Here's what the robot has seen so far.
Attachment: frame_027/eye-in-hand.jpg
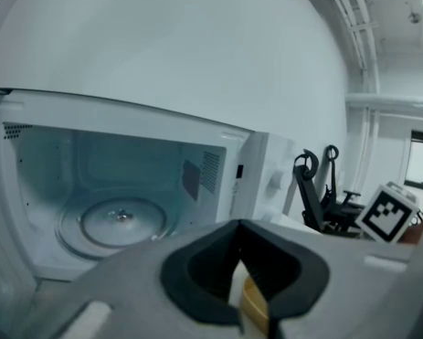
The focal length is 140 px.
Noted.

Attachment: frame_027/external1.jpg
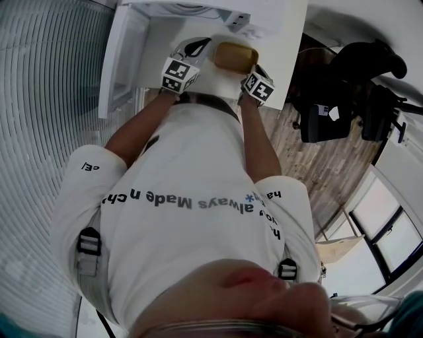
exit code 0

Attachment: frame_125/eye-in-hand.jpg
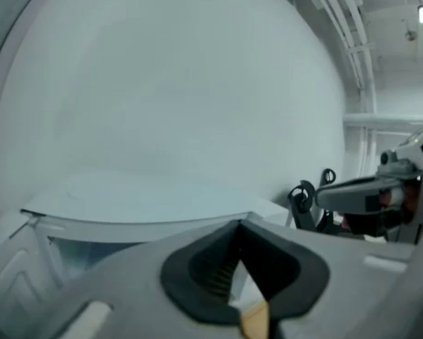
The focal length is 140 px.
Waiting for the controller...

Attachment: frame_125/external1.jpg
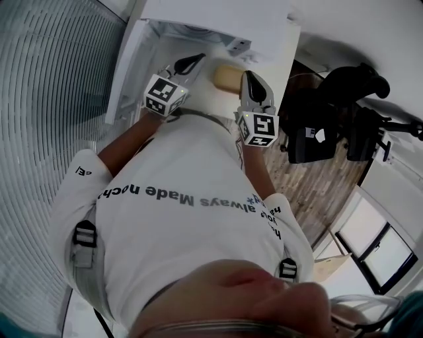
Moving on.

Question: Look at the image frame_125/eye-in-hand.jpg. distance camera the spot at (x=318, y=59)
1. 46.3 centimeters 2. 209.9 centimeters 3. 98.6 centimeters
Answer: 3.

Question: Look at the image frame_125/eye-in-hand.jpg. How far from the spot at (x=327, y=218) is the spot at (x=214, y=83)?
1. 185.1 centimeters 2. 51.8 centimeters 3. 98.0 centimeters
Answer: 1.

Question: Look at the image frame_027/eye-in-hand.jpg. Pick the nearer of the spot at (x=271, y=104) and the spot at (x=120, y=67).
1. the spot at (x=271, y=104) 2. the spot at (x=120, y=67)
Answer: 2.

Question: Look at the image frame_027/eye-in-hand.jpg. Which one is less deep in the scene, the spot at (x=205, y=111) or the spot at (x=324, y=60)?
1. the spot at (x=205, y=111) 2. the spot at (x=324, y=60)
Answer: 1.

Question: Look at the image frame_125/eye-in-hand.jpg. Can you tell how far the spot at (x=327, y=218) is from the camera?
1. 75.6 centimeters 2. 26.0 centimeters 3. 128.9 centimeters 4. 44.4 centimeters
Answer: 3.

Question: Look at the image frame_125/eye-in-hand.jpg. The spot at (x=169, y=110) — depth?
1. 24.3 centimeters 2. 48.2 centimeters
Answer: 2.

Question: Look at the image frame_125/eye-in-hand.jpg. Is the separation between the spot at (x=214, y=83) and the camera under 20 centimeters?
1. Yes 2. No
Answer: 2.

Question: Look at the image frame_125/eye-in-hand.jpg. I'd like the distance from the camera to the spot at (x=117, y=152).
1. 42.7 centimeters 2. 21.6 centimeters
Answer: 1.

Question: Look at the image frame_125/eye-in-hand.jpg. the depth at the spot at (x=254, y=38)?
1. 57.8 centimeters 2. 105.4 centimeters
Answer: 1.

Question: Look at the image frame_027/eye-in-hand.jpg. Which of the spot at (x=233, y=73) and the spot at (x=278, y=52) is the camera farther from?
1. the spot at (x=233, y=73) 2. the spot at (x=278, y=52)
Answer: 2.

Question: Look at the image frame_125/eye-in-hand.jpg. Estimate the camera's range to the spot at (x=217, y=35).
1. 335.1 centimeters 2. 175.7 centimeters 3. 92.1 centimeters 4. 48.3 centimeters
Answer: 4.

